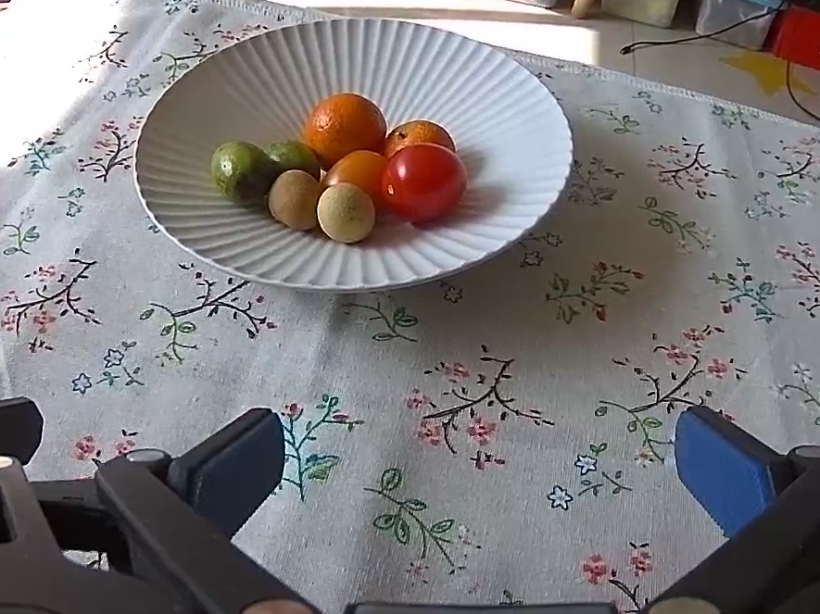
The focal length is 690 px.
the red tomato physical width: 3.7 centimetres
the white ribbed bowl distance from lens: 36.1 centimetres
